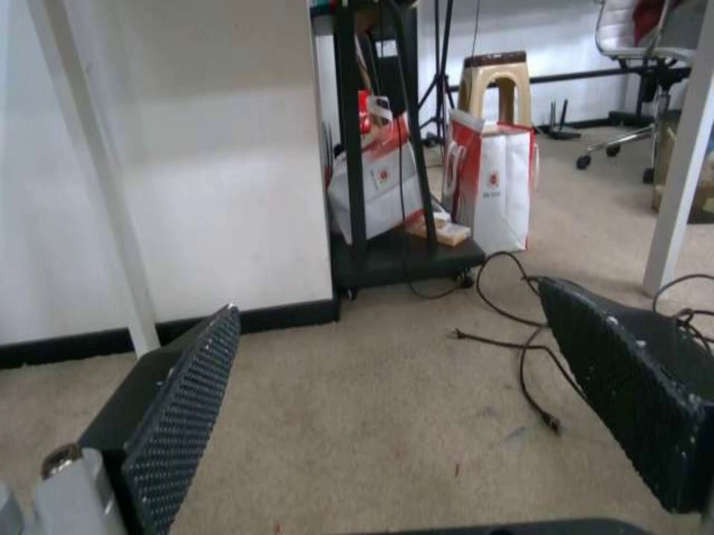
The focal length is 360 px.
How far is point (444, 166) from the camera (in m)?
1.30
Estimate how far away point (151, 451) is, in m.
0.07
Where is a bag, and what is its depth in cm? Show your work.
Position in the image: (491, 160)
Endpoints: (444, 178), (532, 188)
Span in pixels = √((532 − 444)² + (188 − 178)²) = 89 px
Real span ≈ 27.8 cm
Distance = focal length × real span / span in pixels = 360 × 27.8 / 89 = 112.4 cm
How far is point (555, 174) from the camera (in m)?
1.91
